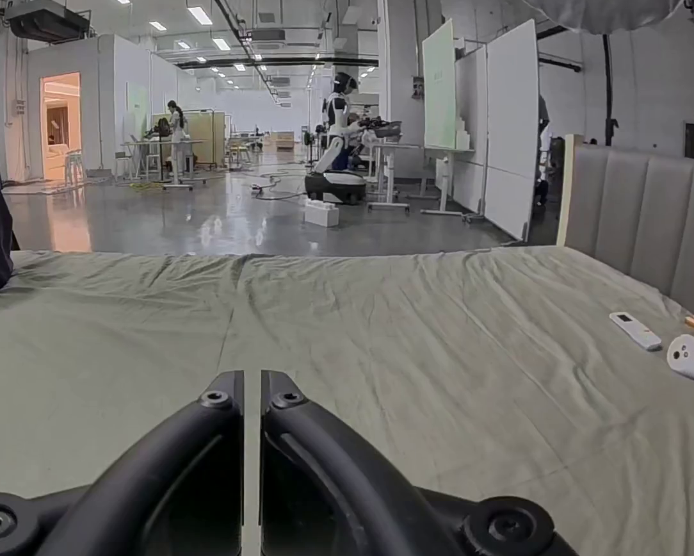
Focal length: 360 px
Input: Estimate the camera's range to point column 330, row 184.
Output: 4.038m
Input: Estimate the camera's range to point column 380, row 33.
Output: 5.309m
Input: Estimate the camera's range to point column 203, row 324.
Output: 0.620m
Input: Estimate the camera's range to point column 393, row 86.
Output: 5.284m
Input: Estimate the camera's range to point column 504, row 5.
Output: 5.659m
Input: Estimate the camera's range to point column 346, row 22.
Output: 6.063m
